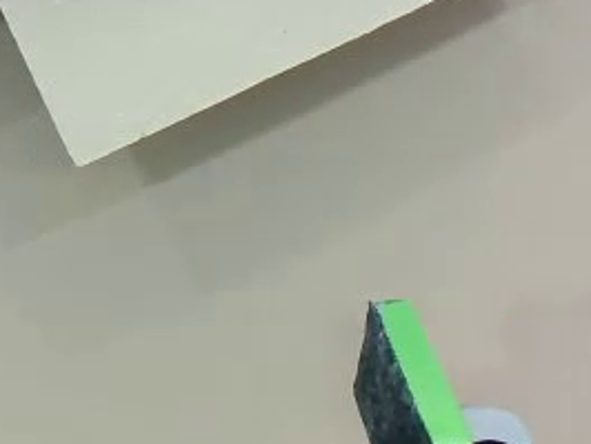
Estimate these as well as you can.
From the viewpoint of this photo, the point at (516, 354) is 51 cm away.
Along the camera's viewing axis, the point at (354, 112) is 49 cm out.
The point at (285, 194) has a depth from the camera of 48 cm.
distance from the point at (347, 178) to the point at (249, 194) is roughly 6 cm
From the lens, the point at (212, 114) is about 47 cm away.
